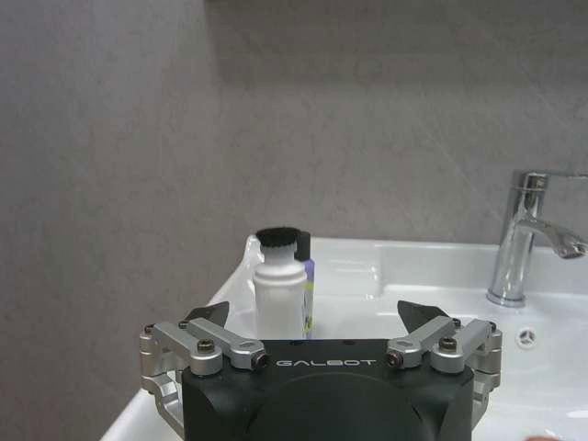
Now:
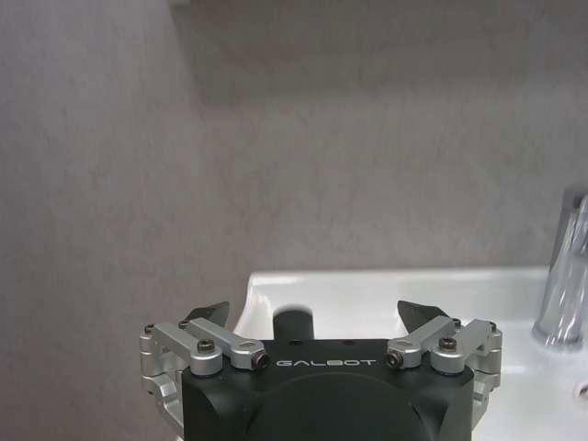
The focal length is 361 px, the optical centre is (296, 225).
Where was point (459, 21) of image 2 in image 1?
[437, 37]
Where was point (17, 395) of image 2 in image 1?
[9, 347]
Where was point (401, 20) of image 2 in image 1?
[391, 31]
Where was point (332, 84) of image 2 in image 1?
[332, 77]
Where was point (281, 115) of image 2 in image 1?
[288, 99]
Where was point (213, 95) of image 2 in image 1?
[232, 77]
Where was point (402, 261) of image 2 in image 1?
[381, 233]
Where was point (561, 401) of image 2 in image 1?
[506, 343]
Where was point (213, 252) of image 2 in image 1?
[217, 215]
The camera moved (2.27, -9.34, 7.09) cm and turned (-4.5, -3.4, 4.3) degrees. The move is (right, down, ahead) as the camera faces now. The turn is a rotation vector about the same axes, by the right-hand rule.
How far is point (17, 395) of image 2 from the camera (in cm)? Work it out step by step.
Match in image 1: (9, 347)
Lens distortion: small
Corrected for the turn = (9, 347) rotated by (4.5, 3.4, -4.3) degrees = (57, 331)
Disparity in y = 331 - 395 = -64 px
Pixels from centre = 331 - 225 = 106 px
Depth = (focal length · move down - pixels from centre · move ahead) / disparity = (361 · (-9.34) - 106 · 7.09) / (-64) = (-3371.74 - 751.54) / (-64) = -4123.28 / (-64) = 64.4 cm
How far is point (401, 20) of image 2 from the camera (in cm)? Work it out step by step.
Match in image 1: (391, 31)
Lens distortion: small
Corrected for the turn = (391, 31) rotated by (4.5, 3.4, -4.3) degrees = (403, -19)
Disparity in y = -19 - 20 = -39 px
Pixels from centre = -19 - 225 = -244 px
Depth = (focal length · move down - pixels from centre · move ahead) / disparity = (361 · (-9.34) - (-244) · 7.09) / (-39) = (-3371.74 - (-1729.96)) / (-39) = -1641.78 / (-39) = 42.1 cm
